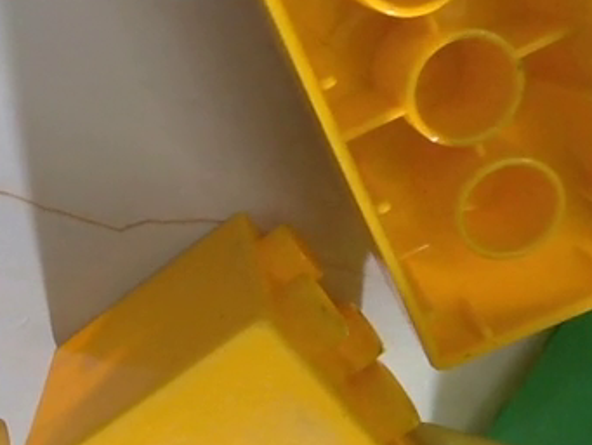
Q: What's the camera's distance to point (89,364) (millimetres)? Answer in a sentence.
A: Along the camera's viewing axis, point (89,364) is 95 millimetres out.
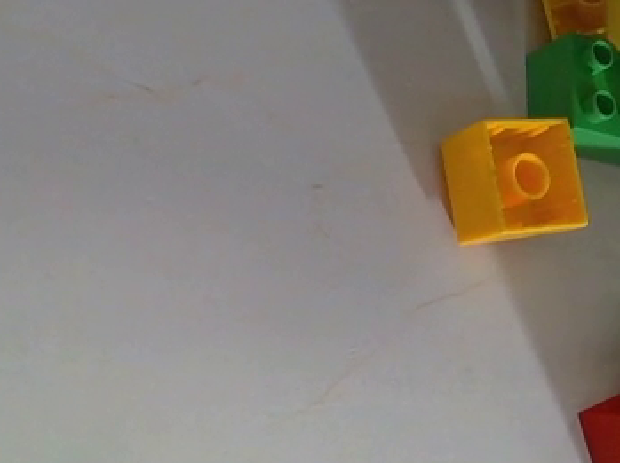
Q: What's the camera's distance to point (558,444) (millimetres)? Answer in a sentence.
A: Along the camera's viewing axis, point (558,444) is 212 millimetres out.
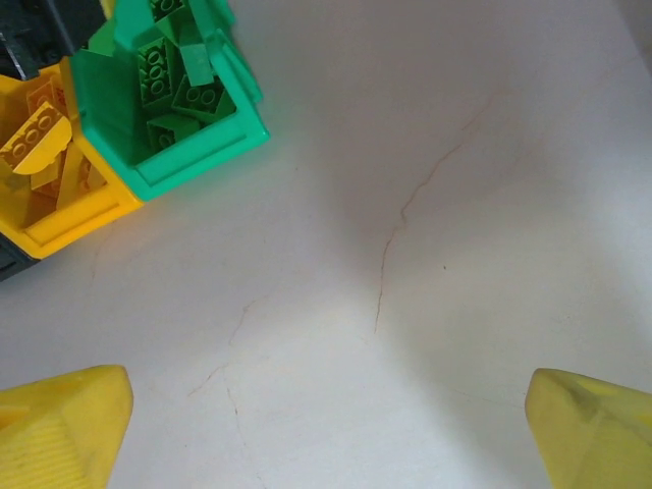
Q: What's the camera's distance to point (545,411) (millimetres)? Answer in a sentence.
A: Along the camera's viewing axis, point (545,411) is 88 millimetres out.
